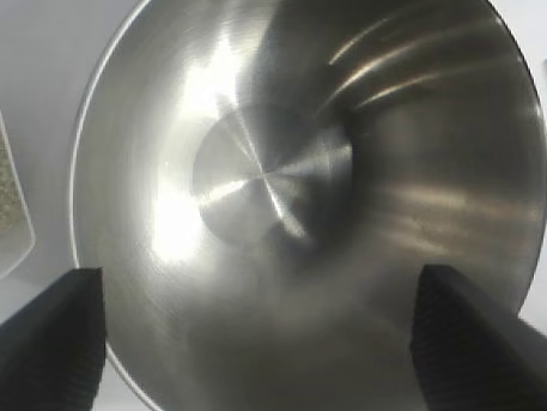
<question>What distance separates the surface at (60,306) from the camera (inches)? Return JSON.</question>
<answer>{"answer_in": 4.0}</answer>
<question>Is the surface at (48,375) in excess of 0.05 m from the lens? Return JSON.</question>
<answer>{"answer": true}</answer>
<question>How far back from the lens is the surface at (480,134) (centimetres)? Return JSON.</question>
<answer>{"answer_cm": 28.0}</answer>
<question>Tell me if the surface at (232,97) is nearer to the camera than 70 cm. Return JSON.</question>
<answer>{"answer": true}</answer>
